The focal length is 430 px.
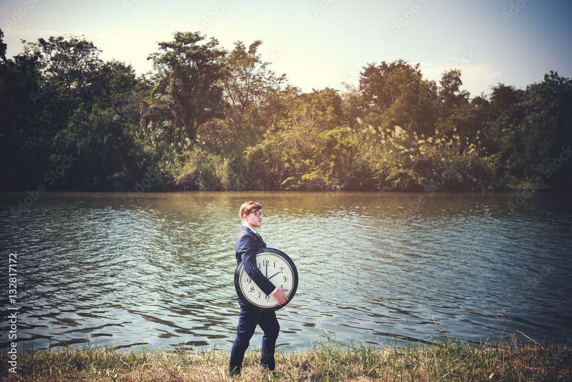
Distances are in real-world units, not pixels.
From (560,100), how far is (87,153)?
154 ft

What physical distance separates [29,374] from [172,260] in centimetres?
763

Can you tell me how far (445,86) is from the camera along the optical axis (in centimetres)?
5600

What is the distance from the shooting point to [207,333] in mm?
6617

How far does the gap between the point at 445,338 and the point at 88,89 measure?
49862 mm

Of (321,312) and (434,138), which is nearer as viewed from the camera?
(321,312)

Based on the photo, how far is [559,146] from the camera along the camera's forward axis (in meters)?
42.1

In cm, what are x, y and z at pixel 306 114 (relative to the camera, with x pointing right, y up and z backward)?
(195, 738, -4116)

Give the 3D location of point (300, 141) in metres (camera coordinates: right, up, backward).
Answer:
(1.28, 4.50, -39.16)

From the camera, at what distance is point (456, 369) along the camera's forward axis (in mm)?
4629

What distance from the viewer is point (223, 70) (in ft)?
149

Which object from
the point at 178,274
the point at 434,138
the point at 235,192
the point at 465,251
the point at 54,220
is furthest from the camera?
the point at 434,138

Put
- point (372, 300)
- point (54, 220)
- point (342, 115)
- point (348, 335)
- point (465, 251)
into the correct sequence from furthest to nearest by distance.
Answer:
point (342, 115)
point (54, 220)
point (465, 251)
point (372, 300)
point (348, 335)

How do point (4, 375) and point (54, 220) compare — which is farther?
point (54, 220)

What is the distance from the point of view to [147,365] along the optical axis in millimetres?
4758

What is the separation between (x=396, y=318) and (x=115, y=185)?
118 ft

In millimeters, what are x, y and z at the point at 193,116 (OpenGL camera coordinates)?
(-9912, 7929, -45594)

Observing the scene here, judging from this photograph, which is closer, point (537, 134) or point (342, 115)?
point (537, 134)

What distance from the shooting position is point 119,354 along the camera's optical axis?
518 cm

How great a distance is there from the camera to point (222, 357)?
513cm

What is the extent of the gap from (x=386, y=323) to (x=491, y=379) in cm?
289

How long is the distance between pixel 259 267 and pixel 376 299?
15.5 feet

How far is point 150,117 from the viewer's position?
46125 millimetres
